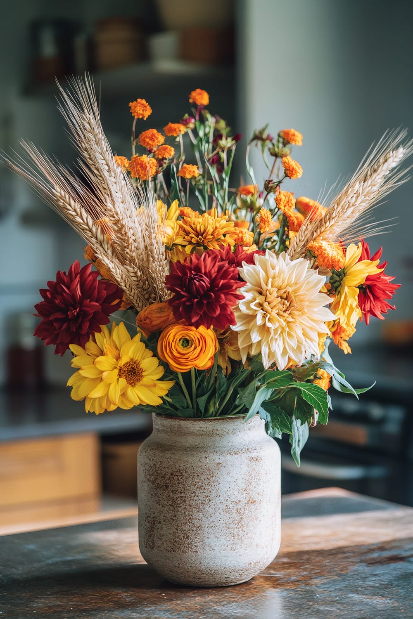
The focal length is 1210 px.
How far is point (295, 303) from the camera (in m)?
1.370
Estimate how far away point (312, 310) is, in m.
1.374
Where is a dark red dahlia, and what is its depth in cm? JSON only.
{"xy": [75, 307], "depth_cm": 137.5}
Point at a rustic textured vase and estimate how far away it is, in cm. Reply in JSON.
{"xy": [208, 499], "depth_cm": 142.8}
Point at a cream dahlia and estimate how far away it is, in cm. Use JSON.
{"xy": [280, 310], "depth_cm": 136.1}
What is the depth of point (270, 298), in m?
1.359
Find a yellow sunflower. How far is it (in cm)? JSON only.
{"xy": [116, 372], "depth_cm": 136.8}
